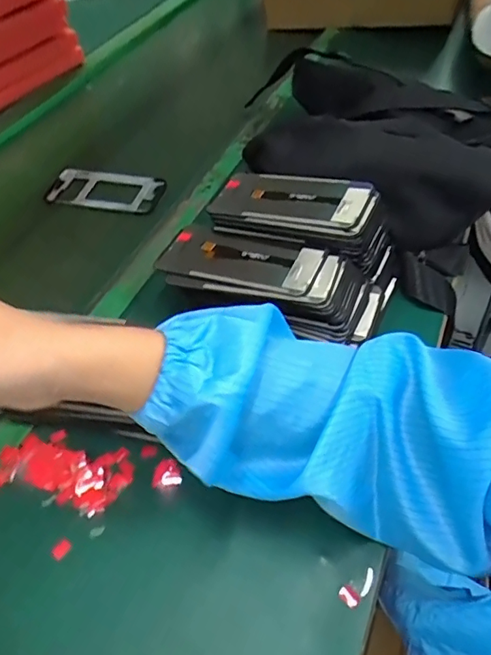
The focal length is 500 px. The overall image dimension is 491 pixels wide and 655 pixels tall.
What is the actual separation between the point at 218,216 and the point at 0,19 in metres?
0.65

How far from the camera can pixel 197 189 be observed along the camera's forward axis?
66.5 cm

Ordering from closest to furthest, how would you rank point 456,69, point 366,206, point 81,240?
point 366,206, point 81,240, point 456,69

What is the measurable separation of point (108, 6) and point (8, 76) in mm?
473

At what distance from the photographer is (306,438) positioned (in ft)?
1.08

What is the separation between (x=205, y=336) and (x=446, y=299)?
12.03 inches

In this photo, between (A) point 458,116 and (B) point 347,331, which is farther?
(A) point 458,116

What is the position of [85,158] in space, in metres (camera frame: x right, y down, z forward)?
(-0.240, -0.253, 0.752)

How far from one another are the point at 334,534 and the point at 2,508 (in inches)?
10.20

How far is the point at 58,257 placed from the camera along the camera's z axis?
2.077 ft

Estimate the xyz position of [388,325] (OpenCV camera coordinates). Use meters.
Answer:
(0.159, -0.002, 0.556)

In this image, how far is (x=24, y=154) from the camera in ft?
2.49

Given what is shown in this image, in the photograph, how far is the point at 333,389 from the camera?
326mm

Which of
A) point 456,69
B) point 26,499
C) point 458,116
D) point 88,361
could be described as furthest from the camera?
point 456,69

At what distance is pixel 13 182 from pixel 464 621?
2.360ft

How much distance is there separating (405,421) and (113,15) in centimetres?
131.5

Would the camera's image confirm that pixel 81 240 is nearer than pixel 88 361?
No

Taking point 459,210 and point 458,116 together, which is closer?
point 459,210

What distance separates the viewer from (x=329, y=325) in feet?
1.42

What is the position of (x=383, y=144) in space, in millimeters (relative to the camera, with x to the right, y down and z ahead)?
(137, -181, 496)

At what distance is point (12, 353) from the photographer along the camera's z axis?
24.9 centimetres

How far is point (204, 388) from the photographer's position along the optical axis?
0.919 feet

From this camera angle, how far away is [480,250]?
0.88 m
